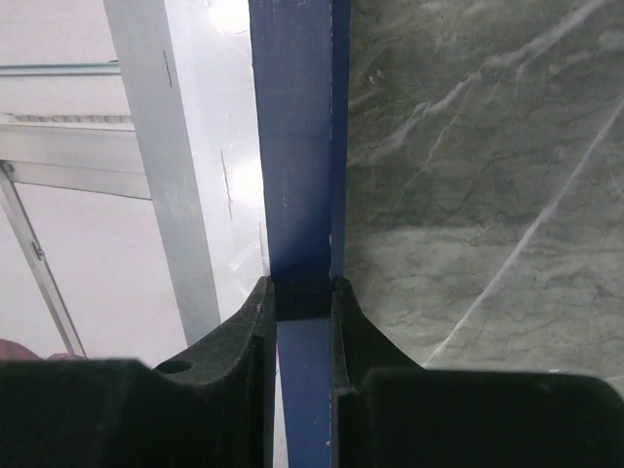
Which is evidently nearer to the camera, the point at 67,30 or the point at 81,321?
the point at 67,30

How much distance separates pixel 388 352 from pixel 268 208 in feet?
0.223

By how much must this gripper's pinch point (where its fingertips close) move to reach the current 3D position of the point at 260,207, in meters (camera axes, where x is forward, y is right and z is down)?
(0.004, -0.017, -0.028)

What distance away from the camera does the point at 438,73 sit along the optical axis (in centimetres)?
13.0

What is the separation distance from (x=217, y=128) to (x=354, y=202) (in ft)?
0.185

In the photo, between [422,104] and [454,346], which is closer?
[422,104]

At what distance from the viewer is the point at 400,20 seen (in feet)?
0.409

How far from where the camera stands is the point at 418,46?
0.417ft

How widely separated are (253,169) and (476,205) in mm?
80

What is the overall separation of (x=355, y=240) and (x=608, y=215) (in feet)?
0.295

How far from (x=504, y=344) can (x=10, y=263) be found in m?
0.234

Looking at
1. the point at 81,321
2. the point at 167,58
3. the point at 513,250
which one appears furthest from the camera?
the point at 81,321

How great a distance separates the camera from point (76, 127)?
0.160m

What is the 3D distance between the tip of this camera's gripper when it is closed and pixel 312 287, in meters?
0.007

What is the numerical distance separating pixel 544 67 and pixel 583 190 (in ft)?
0.146

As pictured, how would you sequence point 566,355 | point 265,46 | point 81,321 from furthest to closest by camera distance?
point 81,321, point 566,355, point 265,46

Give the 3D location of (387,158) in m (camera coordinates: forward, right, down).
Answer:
(0.149, 0.027, -0.027)

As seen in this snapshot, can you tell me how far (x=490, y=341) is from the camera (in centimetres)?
18.3

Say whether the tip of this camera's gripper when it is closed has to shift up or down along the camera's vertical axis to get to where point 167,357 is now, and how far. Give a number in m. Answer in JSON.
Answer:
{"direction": "down", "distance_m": 0.045}

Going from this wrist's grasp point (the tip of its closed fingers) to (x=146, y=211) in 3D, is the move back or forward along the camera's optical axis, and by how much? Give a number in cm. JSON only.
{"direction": "forward", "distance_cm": 2.4}

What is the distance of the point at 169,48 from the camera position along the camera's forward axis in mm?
129

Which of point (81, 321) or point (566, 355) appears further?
point (81, 321)

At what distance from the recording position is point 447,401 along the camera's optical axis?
0.103 feet

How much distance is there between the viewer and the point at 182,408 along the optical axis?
0.046 m

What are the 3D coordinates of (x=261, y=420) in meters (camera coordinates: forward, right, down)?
(0.082, -0.010, 0.036)

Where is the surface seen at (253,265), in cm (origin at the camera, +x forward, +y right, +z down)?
(16.8, -2.3, 1.2)

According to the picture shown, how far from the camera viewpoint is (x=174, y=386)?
4.3 cm
